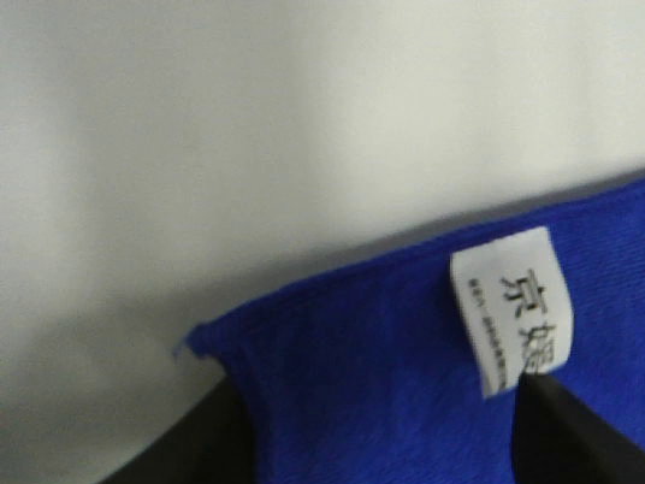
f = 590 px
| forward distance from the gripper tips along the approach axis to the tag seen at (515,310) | 1.3 centimeters |
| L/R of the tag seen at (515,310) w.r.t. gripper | right |
